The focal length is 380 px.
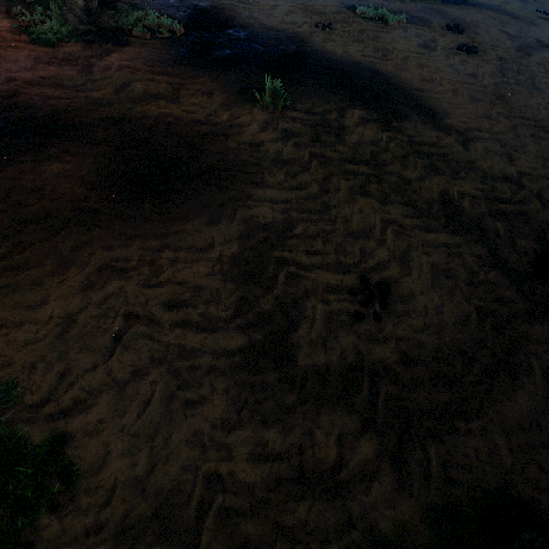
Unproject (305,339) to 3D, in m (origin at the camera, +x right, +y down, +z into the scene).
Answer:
(0.26, 0.54, 3.07)

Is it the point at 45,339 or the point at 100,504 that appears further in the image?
the point at 45,339

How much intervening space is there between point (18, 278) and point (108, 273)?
0.66 meters

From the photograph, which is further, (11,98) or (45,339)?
(11,98)

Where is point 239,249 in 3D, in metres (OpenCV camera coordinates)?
(-0.31, -0.23, 3.65)

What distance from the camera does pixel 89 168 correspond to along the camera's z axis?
4228mm

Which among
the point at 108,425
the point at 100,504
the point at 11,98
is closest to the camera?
the point at 100,504

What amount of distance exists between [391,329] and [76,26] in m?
6.61

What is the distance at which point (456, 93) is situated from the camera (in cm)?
713

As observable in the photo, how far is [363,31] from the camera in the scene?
862 cm

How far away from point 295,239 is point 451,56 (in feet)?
24.5

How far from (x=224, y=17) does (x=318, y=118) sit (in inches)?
150

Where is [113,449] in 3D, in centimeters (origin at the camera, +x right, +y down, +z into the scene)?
(-100, 110, 242)

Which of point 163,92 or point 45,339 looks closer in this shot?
point 45,339

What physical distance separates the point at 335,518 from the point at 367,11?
419 inches

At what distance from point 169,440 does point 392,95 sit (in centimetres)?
643

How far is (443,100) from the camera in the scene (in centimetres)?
677

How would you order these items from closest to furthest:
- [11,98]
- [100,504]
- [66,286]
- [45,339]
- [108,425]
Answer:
[100,504] → [108,425] → [45,339] → [66,286] → [11,98]

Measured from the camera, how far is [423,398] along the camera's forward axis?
284 centimetres

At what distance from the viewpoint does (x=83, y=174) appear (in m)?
4.16

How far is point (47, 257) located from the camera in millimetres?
3396

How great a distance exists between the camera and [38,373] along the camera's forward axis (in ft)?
8.95

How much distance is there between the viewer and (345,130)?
552 centimetres
